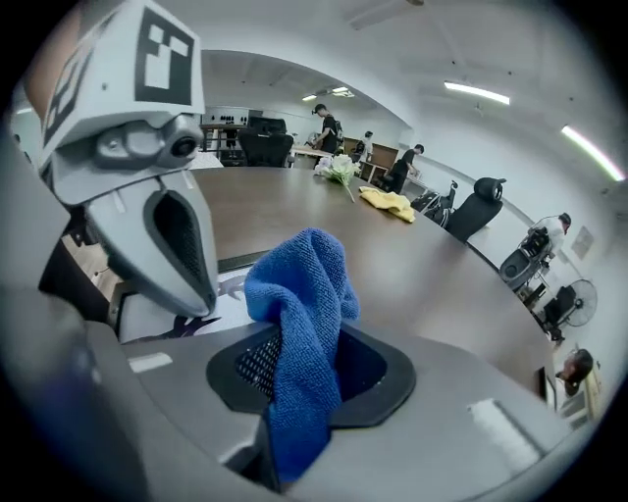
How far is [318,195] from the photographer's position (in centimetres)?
38.6

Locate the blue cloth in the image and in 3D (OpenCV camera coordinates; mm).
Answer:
(299, 315), at (-8, 37, 75)

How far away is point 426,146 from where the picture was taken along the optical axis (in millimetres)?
2940

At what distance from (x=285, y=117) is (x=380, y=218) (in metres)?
5.875

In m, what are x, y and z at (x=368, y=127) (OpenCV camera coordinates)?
(1.784, -3.937, 4.044)

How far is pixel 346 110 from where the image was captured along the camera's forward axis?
4.362 metres

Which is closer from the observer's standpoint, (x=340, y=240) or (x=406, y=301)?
(x=406, y=301)

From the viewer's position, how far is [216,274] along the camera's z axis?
109mm

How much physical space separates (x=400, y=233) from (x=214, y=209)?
39.2 cm

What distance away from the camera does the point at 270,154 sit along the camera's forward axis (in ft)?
4.216

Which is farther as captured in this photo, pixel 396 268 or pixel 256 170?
pixel 256 170

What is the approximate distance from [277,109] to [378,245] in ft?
19.838

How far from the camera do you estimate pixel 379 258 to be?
8.77 inches

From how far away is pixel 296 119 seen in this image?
4.263 metres

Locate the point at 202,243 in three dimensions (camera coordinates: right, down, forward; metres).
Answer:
(-0.090, -0.001, 0.102)

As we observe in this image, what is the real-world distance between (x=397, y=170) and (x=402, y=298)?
437.7cm

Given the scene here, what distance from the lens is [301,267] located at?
0.304 feet

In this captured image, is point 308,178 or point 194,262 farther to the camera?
point 308,178
